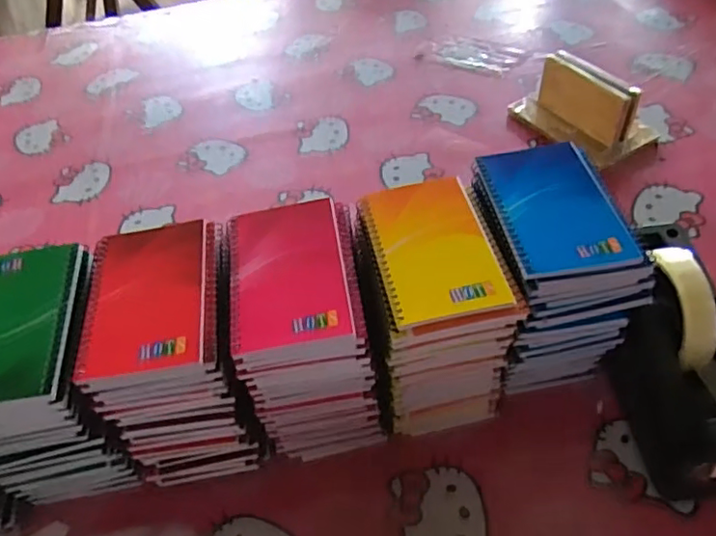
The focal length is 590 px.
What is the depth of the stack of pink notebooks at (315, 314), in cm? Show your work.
Opposite edges: (272, 207), (315, 459)
Actual span ≈ 20.7 cm
Span in pixels = √((315 − 272)² + (459 − 207)²) = 256 px
Distance = focal length × actual span ÷ span in pixels = 590 × 20.7 ÷ 256 = 47.7 cm
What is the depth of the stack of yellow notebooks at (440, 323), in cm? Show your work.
Opposite edges: (425, 180), (465, 424)
Actual span ≈ 20.3 cm
Span in pixels = √((465 − 425)² + (424 − 180)²) = 247 px
Distance = focal length × actual span ÷ span in pixels = 590 × 20.3 ÷ 247 = 48.5 cm
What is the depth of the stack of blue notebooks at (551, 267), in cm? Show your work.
Opposite edges: (546, 144), (585, 378)
Actual span ≈ 20.0 cm
Span in pixels = √((585 − 546)² + (378 − 144)²) = 237 px
Distance = focal length × actual span ÷ span in pixels = 590 × 20.0 ÷ 237 = 49.8 cm
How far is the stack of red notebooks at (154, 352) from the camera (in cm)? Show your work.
Opposite edges: (167, 224), (167, 486)
Actual span ≈ 20.9 cm
Span in pixels = 486 − 224 = 262 px
Distance = focal length × actual span ÷ span in pixels = 590 × 20.9 ÷ 262 = 47.1 cm
